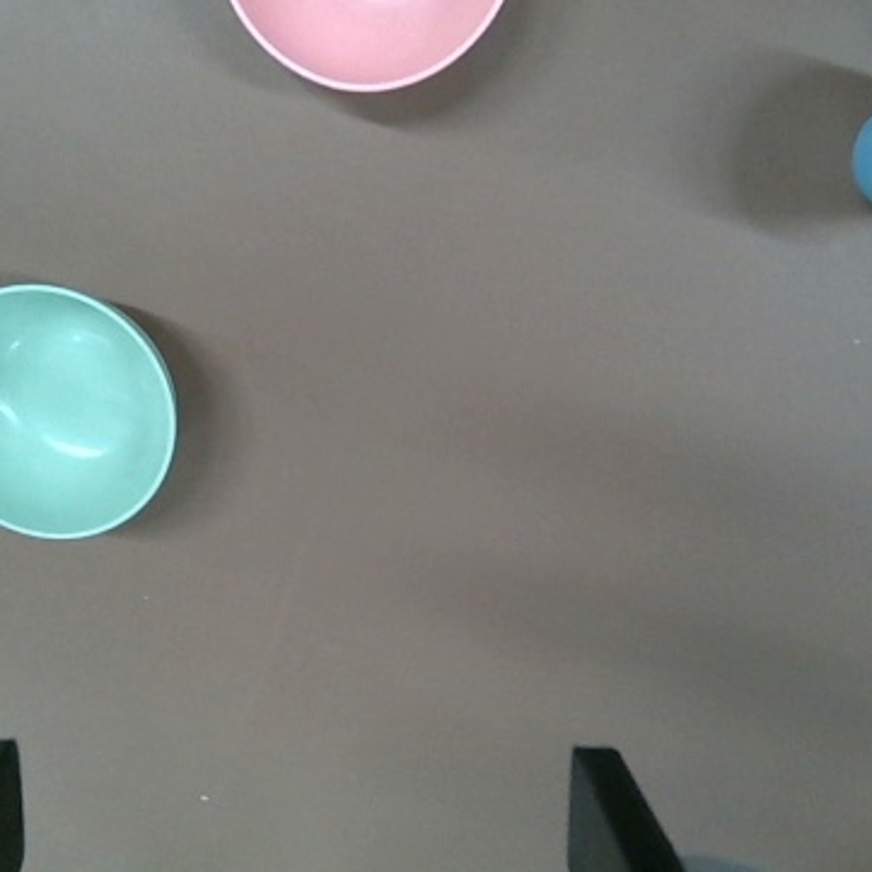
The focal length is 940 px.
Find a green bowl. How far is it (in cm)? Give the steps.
Location: (47, 392)
Opposite edges: (47, 286), (47, 537)
Size in the image = 537 - 286 = 251 px
Physical size ≈ 13.6 cm
Depth = focal length × physical size / size in the image = 940 × 13.6 / 251 = 50.9 cm
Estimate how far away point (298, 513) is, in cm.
54.2
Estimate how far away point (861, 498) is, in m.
0.516
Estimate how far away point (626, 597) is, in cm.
54.2
